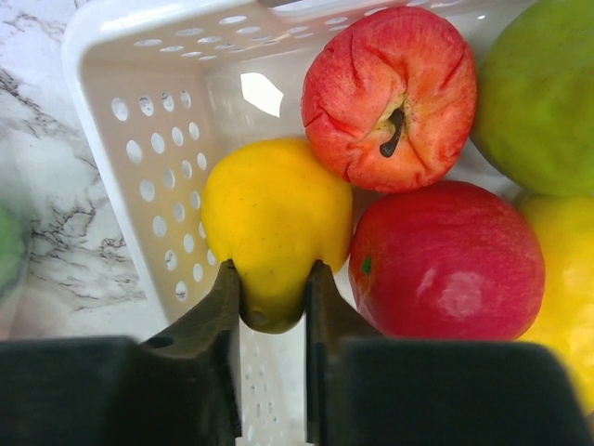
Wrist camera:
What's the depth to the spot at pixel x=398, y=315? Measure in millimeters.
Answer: 133
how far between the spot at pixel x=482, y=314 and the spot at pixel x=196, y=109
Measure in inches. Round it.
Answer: 6
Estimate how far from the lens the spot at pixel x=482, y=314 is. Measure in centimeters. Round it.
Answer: 12
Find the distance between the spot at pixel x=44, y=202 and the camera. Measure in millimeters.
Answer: 233
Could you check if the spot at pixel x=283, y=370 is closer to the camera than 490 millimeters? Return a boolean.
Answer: true
